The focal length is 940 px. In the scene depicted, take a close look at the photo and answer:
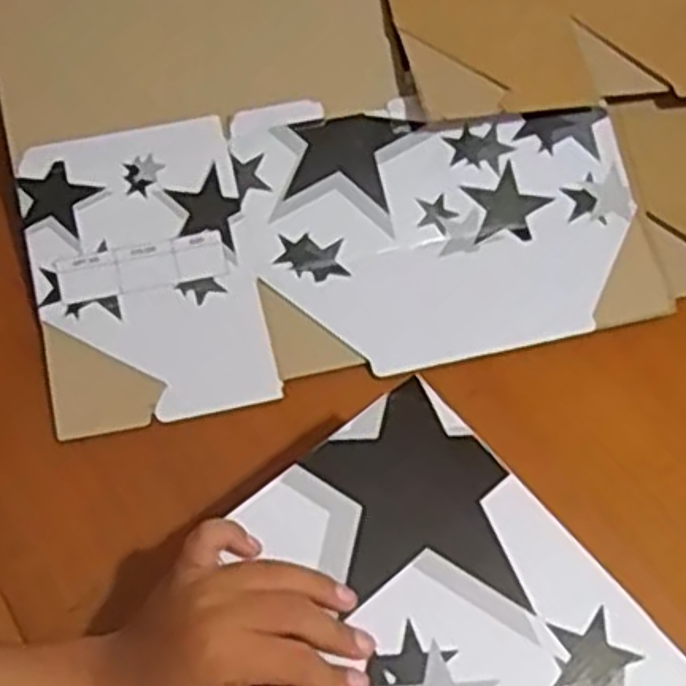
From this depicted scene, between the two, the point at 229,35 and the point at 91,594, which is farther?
the point at 229,35

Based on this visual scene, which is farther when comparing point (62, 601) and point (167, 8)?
point (167, 8)

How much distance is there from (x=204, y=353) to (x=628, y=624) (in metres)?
0.303

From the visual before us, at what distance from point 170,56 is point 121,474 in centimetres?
29.5

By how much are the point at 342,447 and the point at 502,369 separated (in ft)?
0.562

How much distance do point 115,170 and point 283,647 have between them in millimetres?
351

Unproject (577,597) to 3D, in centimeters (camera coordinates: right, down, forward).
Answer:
(11.6, 12.6, 46.9)

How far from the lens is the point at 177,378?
0.605 m

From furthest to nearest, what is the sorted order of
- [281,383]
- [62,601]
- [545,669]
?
[281,383] → [62,601] → [545,669]

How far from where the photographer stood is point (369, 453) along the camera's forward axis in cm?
49.3

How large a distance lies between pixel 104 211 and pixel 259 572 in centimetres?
29.7

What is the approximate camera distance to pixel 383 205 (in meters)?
0.650

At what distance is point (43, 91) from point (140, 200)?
10.5 centimetres

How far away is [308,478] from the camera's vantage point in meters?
0.485

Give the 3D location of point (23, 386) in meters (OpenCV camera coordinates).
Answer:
(-0.203, 0.027, 0.594)

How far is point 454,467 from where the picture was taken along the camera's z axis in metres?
0.493

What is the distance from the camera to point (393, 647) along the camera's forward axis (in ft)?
1.476

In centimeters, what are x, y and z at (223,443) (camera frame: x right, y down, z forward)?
(-7.6, 6.3, 59.2)

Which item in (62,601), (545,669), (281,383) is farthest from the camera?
(281,383)

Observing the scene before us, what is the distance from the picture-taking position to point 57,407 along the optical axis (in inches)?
23.18

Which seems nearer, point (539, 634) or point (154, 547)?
point (539, 634)

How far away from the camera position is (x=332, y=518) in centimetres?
47.7

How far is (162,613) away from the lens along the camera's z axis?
438 millimetres
